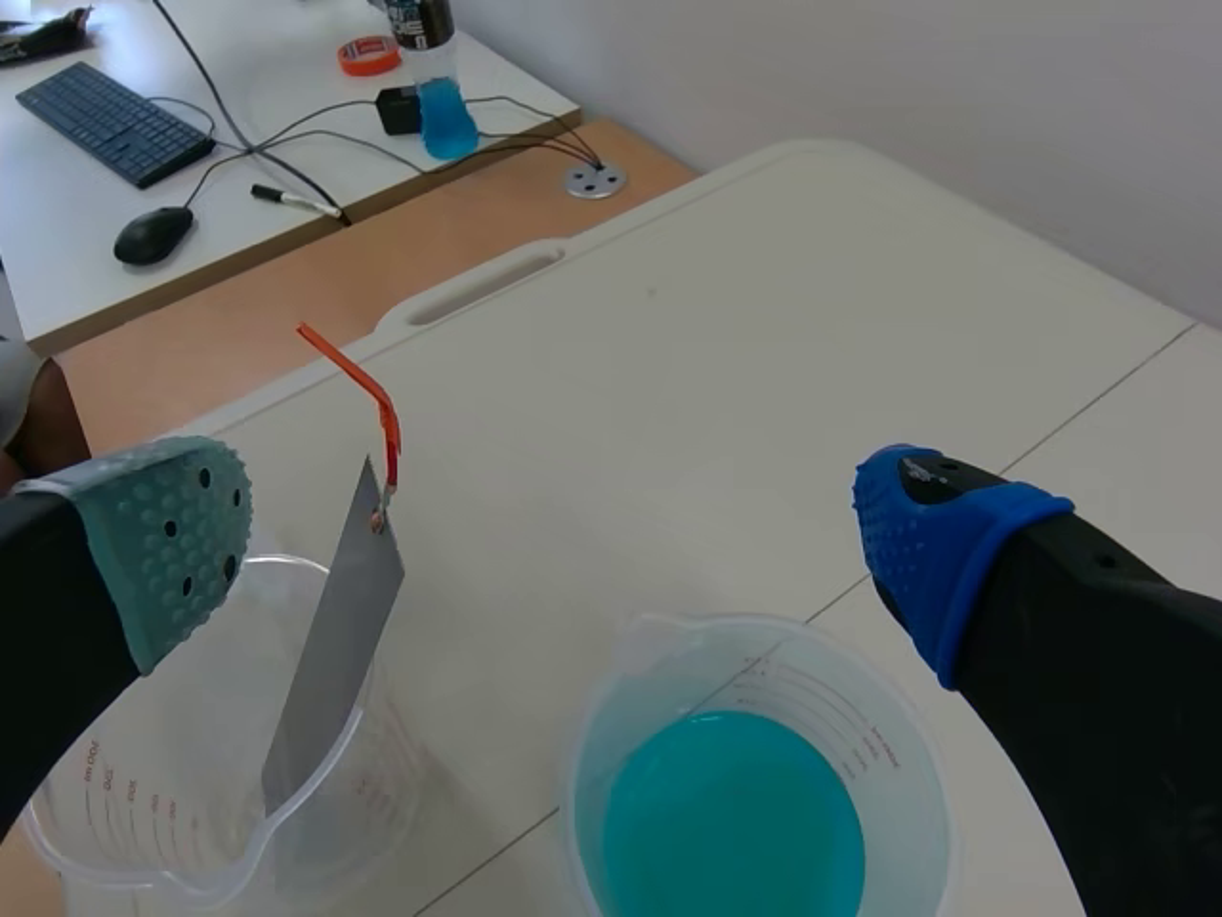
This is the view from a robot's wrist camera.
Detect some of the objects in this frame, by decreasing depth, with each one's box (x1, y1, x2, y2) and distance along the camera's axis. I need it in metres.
red tape roll: [336, 36, 401, 76]; 1.077 m
black keyboard: [17, 63, 216, 189]; 0.958 m
black power adapter: [376, 86, 422, 136]; 0.925 m
black computer mouse: [113, 206, 195, 266]; 0.814 m
plastic bottle: [386, 0, 477, 160]; 0.797 m
clear plastic beaker: [23, 556, 424, 915]; 0.234 m
clear plastic beaker: [561, 617, 959, 917]; 0.222 m

